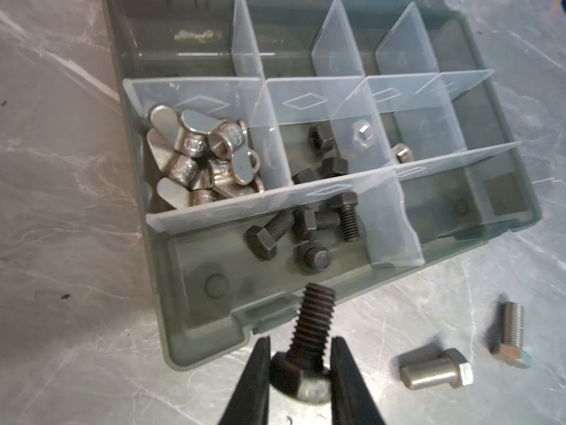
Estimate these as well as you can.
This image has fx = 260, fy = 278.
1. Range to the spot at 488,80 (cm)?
22.3
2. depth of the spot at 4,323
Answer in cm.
15.1
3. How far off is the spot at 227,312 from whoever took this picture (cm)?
17.6
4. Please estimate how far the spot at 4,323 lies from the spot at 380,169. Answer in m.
0.226
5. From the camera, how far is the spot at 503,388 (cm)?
22.4
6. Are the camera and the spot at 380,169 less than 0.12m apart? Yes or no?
No.
